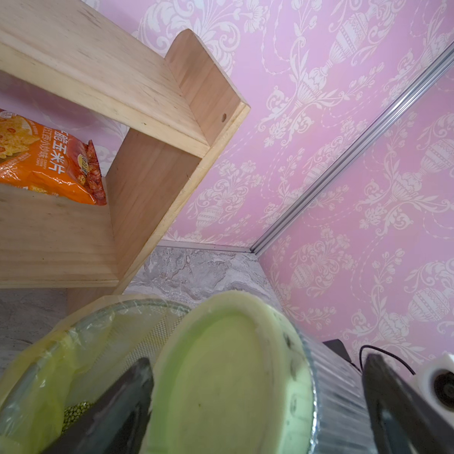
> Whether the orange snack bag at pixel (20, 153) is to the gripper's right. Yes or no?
no
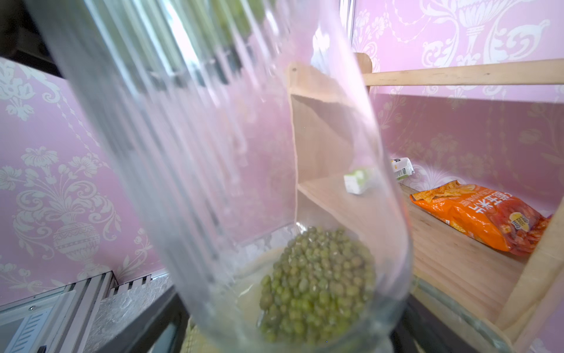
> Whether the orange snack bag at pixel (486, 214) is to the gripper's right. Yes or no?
yes
